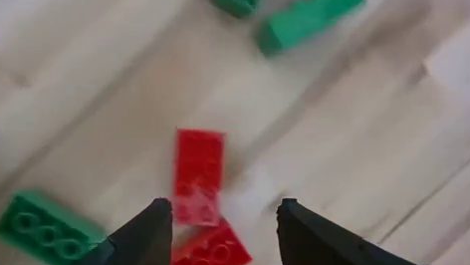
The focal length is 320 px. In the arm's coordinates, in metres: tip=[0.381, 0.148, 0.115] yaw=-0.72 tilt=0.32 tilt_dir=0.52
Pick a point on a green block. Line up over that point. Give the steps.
Green block: pixel (38, 226)
Spot straight below the gripper: (195, 177)
Offset right in the picture: about -0.100 m
Offset up in the picture: about -0.029 m
Picture right, in the arm's axes = (cos(yaw), sin(yaw)) = (cos(-0.72), sin(-0.72)) = (0.752, -0.659)
Picture up, in the arm's axes = (-sin(yaw), cos(yaw)) = (0.659, 0.752)
Move = offset right * picture right + offset up * picture up = -0.100 * (0.752, -0.659) + (-0.029) * (0.659, 0.752) = (-0.094, 0.044) m
Goal = tip + move = (0.381, 0.148) + (-0.094, 0.044) = (0.287, 0.192) m
Length of the move = sqrt((-0.094)^2 + 0.044^2) = 0.104 m
Lined up to begin with (within 0.02 m)? 0.104 >= 0.02, so no
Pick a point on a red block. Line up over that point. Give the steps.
Red block: pixel (200, 175)
Spot straight below the gripper: (195, 177)
Offset right in the picture: about 0.004 m
Offset up in the picture: about 0.001 m
Picture right, in the arm's axes = (cos(yaw), sin(yaw)) = (cos(-0.72), sin(-0.72)) = (0.752, -0.659)
Picture up, in the arm's axes = (-sin(yaw), cos(yaw)) = (0.659, 0.752)
Move = offset right * picture right + offset up * picture up = 0.004 * (0.752, -0.659) + 0.001 * (0.659, 0.752) = (0.004, -0.002) m
Goal = tip + move = (0.381, 0.148) + (0.004, -0.002) = (0.385, 0.146) m
Length of the move = sqrt(0.004^2 + (-0.002)^2) = 0.004 m
Lined up to begin with (within 0.02 m)? 0.004 < 0.02, so yes
